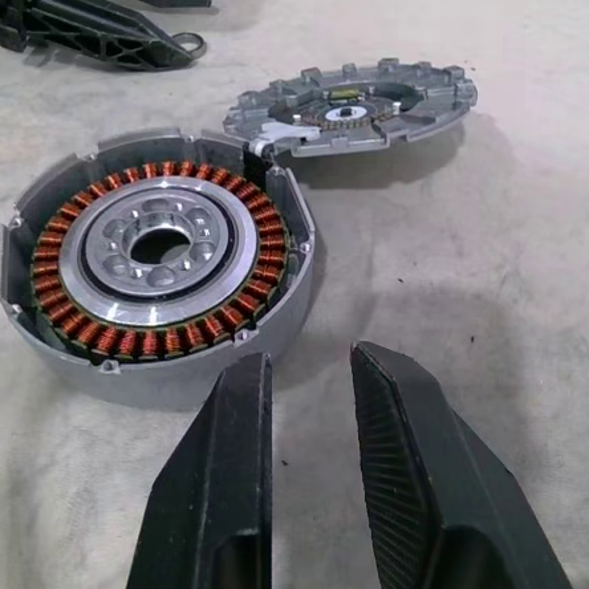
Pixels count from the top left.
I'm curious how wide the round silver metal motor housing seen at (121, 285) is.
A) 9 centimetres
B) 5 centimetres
A)
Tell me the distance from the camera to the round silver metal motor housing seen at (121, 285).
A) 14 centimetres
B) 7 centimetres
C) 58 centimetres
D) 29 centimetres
A)
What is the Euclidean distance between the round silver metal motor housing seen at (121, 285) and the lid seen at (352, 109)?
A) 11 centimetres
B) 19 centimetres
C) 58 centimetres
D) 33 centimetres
A)
